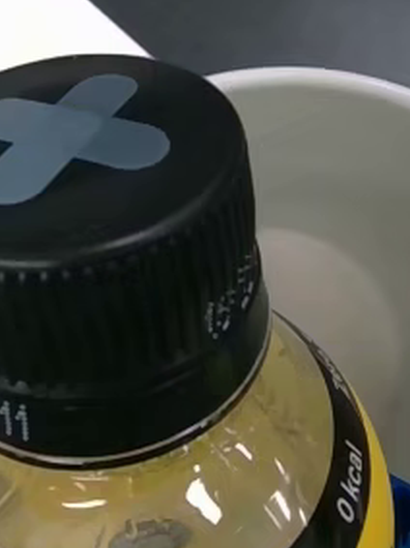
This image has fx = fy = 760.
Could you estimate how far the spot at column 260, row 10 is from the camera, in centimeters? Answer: 123.7
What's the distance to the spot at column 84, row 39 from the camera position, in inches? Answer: 19.0
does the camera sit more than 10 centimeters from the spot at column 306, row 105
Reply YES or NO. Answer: YES
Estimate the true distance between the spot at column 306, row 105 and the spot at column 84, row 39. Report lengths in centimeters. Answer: 27.2
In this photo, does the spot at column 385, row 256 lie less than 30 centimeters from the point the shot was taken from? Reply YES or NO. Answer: NO
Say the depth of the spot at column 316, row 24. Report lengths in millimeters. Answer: 1230
